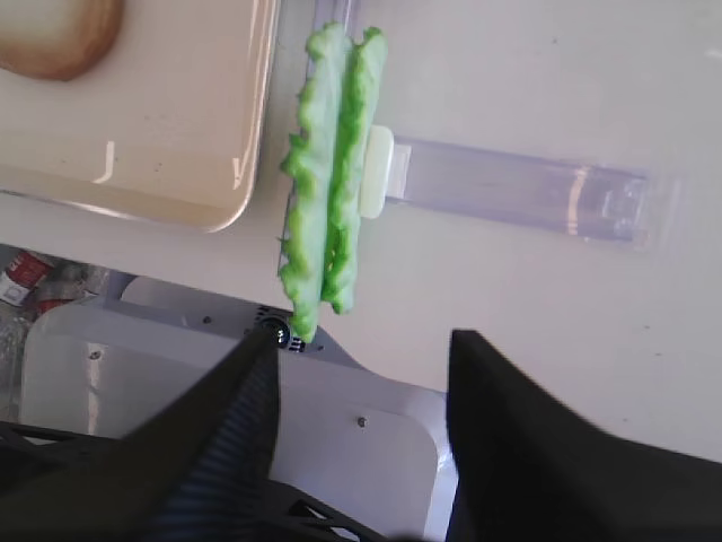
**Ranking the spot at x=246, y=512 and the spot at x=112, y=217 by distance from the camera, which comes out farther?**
spot at x=112, y=217

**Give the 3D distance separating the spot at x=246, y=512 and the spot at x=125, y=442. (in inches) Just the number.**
1.2

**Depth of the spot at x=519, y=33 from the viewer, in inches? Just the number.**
10.4

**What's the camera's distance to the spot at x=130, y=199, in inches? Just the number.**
11.8

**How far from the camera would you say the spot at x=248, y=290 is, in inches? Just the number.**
12.3

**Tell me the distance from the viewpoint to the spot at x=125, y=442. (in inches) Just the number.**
3.0

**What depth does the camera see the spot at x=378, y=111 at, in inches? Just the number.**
11.1

